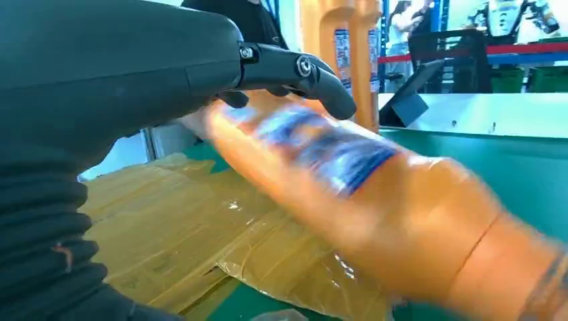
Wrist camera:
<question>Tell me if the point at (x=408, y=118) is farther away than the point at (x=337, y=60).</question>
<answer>Yes.</answer>
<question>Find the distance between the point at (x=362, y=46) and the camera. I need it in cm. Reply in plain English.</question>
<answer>That's 43.7 cm.</answer>
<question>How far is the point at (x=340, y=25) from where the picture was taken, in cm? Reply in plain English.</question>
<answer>40.3 cm from the camera.</answer>
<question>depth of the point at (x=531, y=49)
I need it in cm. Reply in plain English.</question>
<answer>167.6 cm.</answer>
